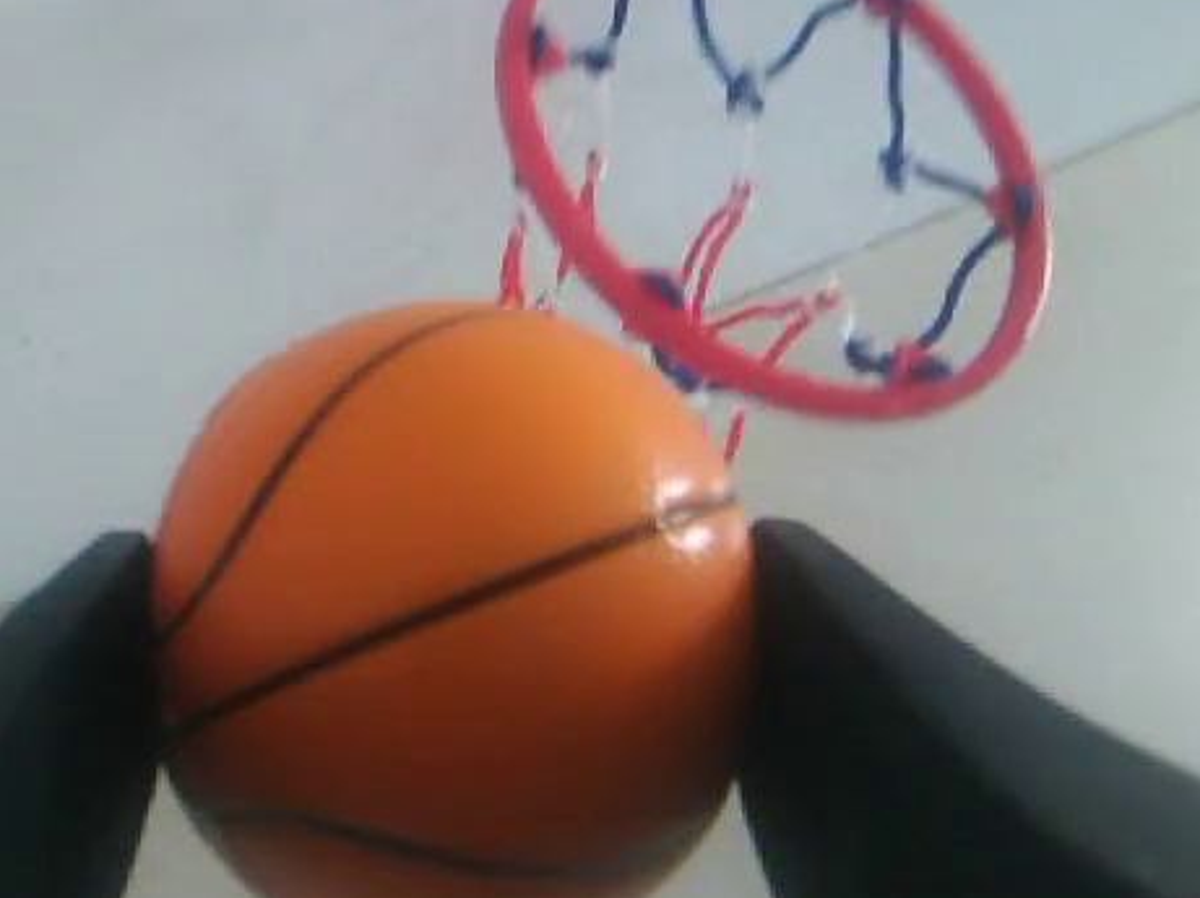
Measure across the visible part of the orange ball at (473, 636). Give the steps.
Physical span: about 4.9 cm
Edges: (162, 636), (750, 636)
Span in the image = 750 - 162 = 588 px
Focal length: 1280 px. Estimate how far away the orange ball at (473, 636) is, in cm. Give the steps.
Depth = focal length * physical span / span in the image = 1280 * 4.9 / 588 = 10.7 cm
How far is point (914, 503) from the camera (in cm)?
46.4
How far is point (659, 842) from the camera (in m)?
0.106
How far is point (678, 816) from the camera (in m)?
0.106
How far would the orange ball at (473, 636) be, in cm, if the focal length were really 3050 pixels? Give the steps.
Depth = focal length * physical span / span in the image = 3050 * 4.9 / 588 = 25.4 cm
